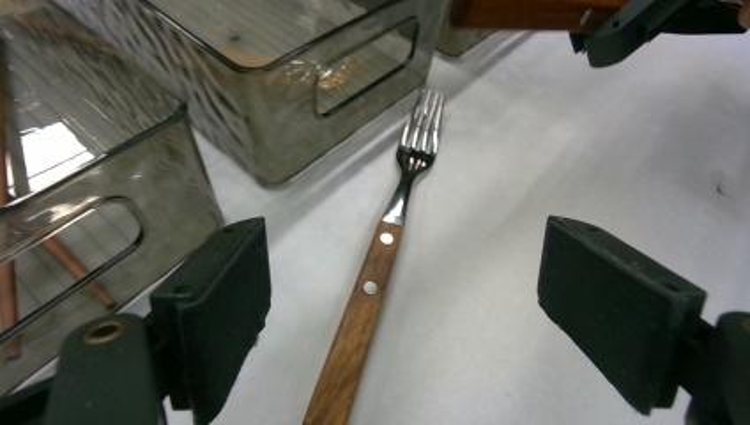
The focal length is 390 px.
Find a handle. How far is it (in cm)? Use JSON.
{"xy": [331, 402], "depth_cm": 14.6}
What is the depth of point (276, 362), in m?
0.162
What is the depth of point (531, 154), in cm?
25.0
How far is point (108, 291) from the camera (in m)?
0.153
